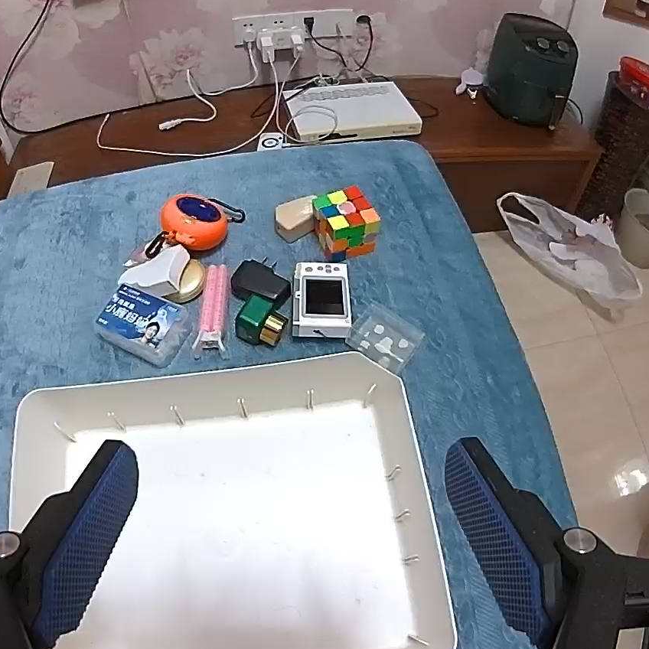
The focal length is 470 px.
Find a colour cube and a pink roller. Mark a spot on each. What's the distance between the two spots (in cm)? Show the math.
Colour cube: at (347, 225), depth ≈ 47.3 cm
Pink roller: at (211, 328), depth ≈ 44.8 cm
Offset across the image ≈ 17.0 cm
Depth offset = 47.3 - 44.8 = 2.5 cm
Distance = √(offset across the image² + depth offset²) = √(17.0² + 2.5²) = 17.2 cm
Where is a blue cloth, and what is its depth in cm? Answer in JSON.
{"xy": [46, 259], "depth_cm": 53.4}
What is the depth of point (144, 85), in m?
1.19
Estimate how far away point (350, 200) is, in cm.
49.2
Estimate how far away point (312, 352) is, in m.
0.45
